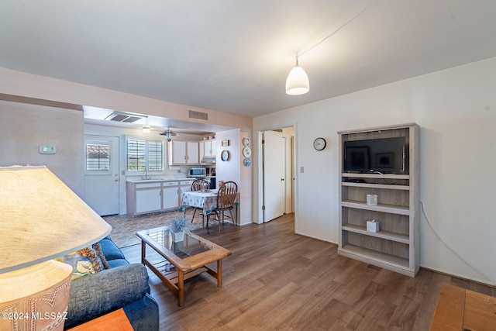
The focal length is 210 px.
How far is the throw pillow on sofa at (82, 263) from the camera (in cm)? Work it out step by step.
Edge pixels: (55, 260), (99, 243)
Actual size ≈ 32.7 cm
Size in pixels = sqrt((99 - 55)^2 + (260 - 243)^2) = 47 px
Depth = focal length * actual size / size in pixels = 210 * 32.7 / 47 = 146.1 cm
